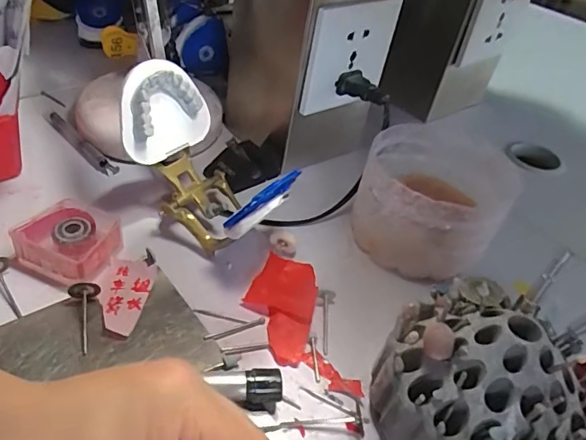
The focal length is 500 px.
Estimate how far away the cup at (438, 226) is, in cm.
38.7
